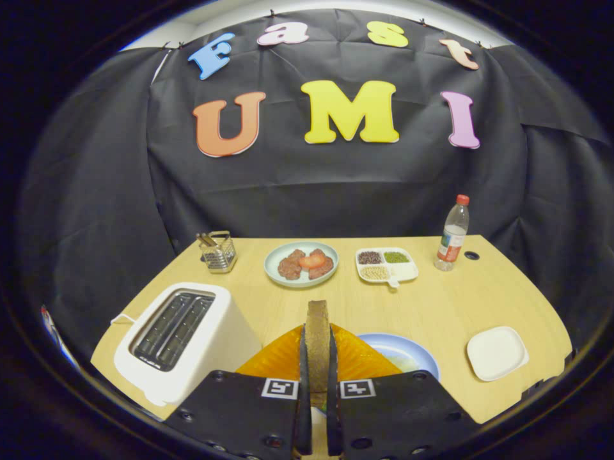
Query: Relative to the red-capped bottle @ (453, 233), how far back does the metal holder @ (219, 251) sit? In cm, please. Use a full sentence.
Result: The metal holder @ (219, 251) is more remote from the camera than the red-capped bottle @ (453, 233) by 9.3 cm.
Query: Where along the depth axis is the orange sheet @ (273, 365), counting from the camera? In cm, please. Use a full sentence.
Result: Along the camera's viewing axis, the orange sheet @ (273, 365) is 8.2 cm out.
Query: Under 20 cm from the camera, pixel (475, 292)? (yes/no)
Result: No.
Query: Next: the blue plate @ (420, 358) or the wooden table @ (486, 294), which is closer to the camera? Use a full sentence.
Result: Weighing the blue plate @ (420, 358) against the wooden table @ (486, 294) for camera distance, the nearer is the blue plate.
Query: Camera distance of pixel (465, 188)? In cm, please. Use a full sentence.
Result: The distance from the camera to pixel (465, 188) is 66.7 cm.
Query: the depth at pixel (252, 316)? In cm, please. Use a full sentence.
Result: The camera is separated from pixel (252, 316) by 38.9 cm.
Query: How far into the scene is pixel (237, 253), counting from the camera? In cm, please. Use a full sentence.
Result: The scene depth at pixel (237, 253) is 65.3 cm.
